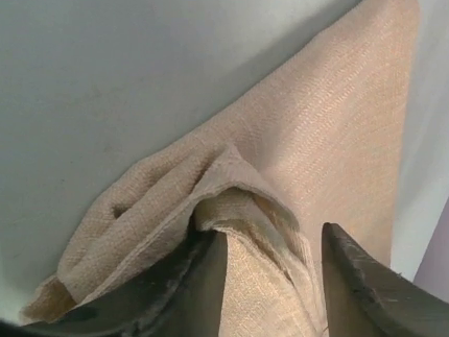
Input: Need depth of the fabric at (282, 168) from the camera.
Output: 166 mm
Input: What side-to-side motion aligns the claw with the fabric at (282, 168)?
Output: Right by 5 mm
